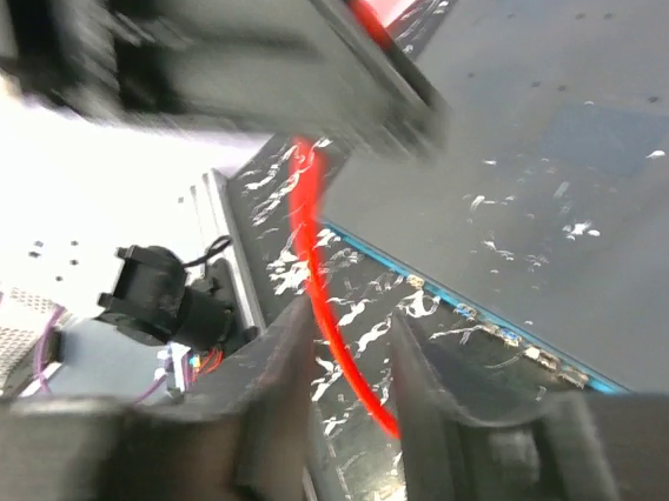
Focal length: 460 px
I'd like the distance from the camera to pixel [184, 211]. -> approximately 29.1 inches
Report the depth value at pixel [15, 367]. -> approximately 33.0 inches
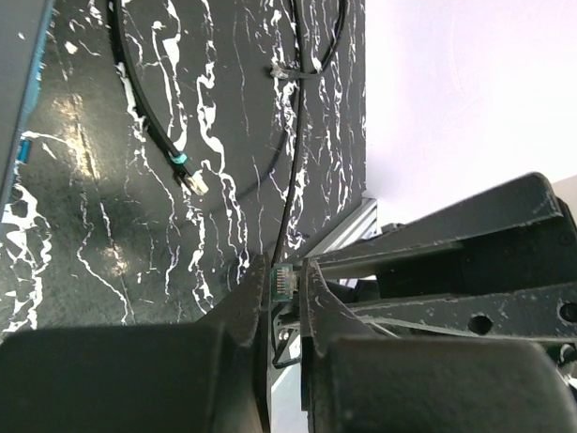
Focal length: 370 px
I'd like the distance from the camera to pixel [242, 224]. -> approximately 15.6 inches
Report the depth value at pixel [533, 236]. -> approximately 6.3 inches
